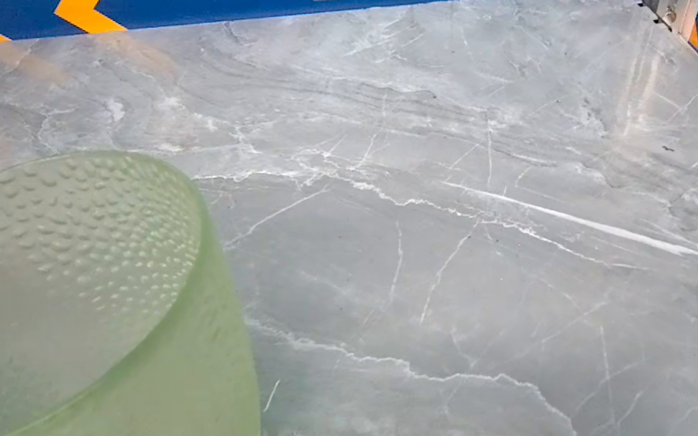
> I need to know which is nearer the camera, pixel (237, 236) or pixel (321, 89).
pixel (237, 236)
> Which is further into the scene, pixel (200, 158) or pixel (212, 405)?
pixel (200, 158)
> Camera distance of pixel (338, 119)?
roughly 0.321 meters
> What distance separates pixel (679, 43) from the camera?
roughly 0.336 meters
> What's the camera depth reading for pixel (75, 135)?
roughly 0.344 meters
